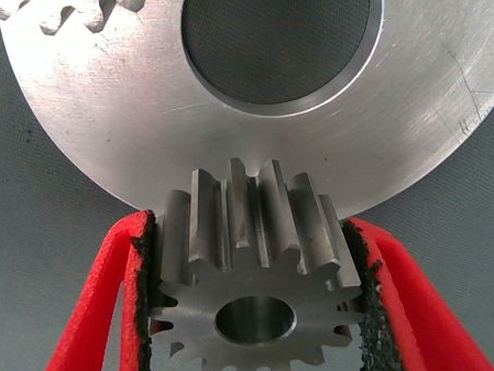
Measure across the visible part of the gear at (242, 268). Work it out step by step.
Real span: about 3.6 cm
Edge pixels: (158, 266), (357, 272)
Span in the image = sqrt((357 - 158)^2 + (272 - 266)^2) = 199 px
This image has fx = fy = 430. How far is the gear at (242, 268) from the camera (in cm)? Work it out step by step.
Distance = focal length * real span / span in the image = 430 * 3.6 / 199 = 7.8 cm
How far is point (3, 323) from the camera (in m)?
0.160
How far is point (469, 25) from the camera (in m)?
0.108
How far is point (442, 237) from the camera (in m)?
0.153
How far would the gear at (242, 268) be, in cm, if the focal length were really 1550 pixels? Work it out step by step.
Distance = focal length * real span / span in the image = 1550 * 3.6 / 199 = 28.0 cm
